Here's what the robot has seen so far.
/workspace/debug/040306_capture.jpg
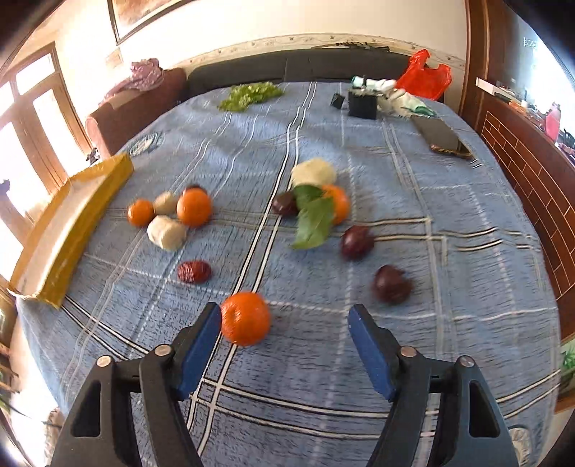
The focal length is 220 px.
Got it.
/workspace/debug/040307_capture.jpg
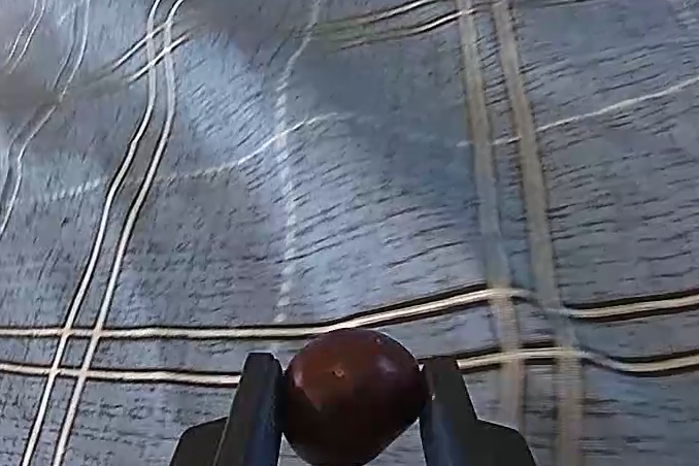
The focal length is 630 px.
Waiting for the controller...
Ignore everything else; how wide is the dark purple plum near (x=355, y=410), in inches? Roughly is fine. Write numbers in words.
One inch
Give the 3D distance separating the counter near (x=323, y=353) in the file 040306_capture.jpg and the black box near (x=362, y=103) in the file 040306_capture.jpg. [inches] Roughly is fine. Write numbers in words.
Fifteen inches
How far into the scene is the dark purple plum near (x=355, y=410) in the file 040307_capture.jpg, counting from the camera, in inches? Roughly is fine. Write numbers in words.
Four inches
